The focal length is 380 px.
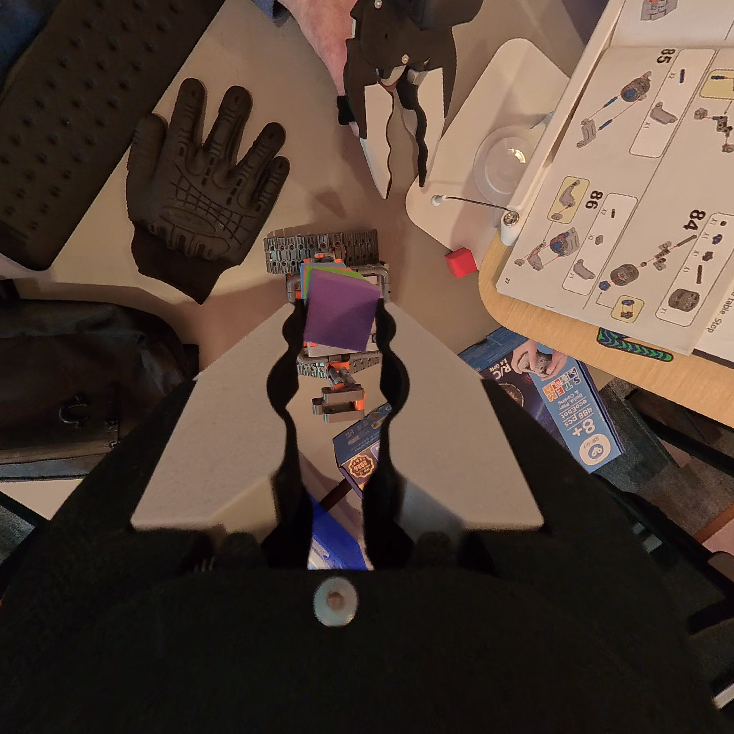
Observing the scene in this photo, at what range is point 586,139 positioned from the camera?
269mm

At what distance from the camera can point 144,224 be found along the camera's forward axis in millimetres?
377

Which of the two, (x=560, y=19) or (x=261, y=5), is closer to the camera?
(x=261, y=5)

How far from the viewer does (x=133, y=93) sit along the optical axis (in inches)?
13.24

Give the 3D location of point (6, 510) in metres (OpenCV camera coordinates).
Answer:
(-1.530, 0.596, 1.538)

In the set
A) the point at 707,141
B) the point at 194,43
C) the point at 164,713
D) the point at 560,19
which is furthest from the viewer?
the point at 560,19

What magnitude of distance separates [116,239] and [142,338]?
0.123 meters

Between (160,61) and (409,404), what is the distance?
0.447 m

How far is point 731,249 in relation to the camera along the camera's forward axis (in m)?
0.240

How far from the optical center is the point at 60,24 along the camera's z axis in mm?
301

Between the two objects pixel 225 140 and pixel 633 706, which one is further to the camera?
pixel 225 140

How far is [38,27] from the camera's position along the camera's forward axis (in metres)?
0.309

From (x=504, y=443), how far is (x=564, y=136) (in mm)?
294

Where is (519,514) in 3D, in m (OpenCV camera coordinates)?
(0.025, 0.024, 0.068)

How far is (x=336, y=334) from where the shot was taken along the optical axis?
0.141m

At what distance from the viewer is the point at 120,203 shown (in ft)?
1.248

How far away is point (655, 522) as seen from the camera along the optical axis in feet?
4.186

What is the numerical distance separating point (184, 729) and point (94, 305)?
1.386ft

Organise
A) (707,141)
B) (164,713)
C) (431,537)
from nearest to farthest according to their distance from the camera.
(164,713) < (431,537) < (707,141)

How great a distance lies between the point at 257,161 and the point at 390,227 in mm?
166

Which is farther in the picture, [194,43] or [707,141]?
[194,43]

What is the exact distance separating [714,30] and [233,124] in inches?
14.68

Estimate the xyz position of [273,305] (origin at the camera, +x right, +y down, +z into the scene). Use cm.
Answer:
(-11.6, -7.8, 44.8)
